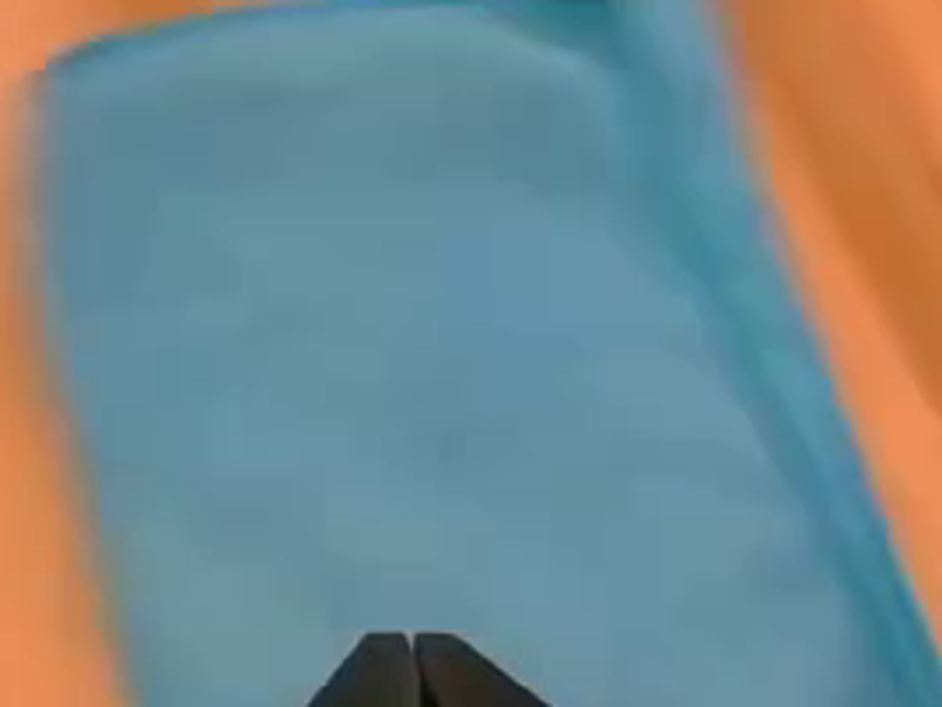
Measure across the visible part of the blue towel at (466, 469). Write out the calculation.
Real size ≈ 15.3 cm
Edge pixels: (102, 553), (828, 386)
Size in the image = sqrt((828 - 102)^2 + (553 - 386)^2) = 745 px
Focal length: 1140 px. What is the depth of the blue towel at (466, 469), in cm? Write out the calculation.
Distance from the camera = focal length * real size / size in the image = 1140 * 15.3 / 745 = 23.4 cm
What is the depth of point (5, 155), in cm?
27.0
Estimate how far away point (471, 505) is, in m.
0.231
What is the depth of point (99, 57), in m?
0.274
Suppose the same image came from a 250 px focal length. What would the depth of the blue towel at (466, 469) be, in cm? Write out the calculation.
Distance from the camera = focal length * real size / size in the image = 250 * 15.3 / 745 = 5.1 cm
